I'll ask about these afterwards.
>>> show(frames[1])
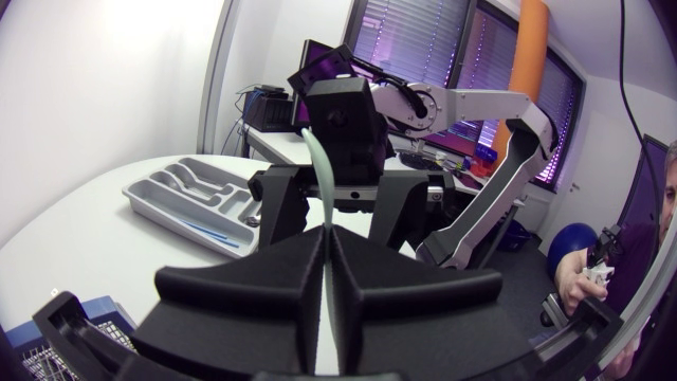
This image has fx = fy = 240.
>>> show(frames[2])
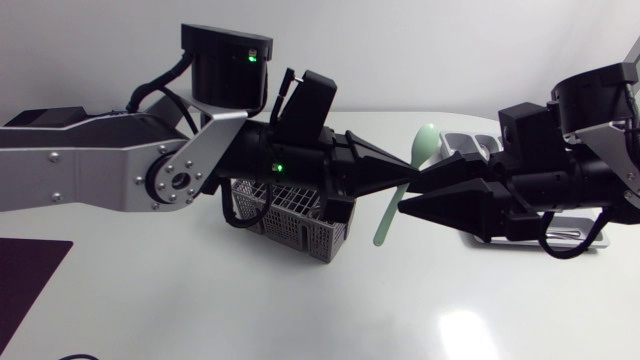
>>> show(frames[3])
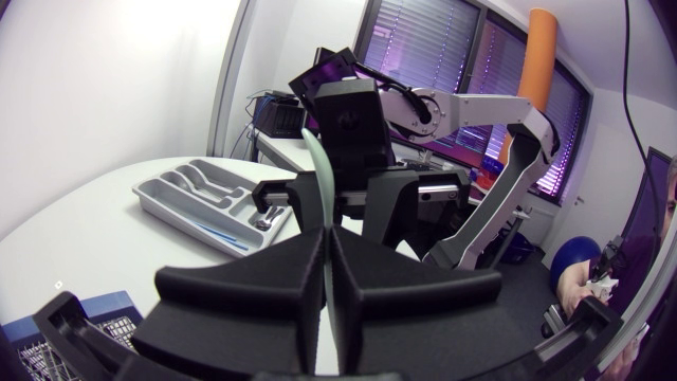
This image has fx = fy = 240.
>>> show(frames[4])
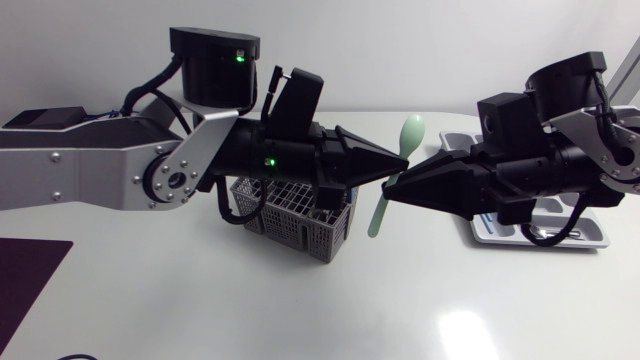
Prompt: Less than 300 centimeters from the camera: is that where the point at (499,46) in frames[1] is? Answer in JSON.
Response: {"value": true}

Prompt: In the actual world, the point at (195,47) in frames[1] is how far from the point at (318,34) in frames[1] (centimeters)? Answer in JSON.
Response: {"value_cm": 131.1}

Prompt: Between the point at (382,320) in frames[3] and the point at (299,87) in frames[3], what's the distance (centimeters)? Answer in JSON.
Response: {"value_cm": 19.4}

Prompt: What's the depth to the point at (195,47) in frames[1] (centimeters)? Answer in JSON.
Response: {"value_cm": 87.9}

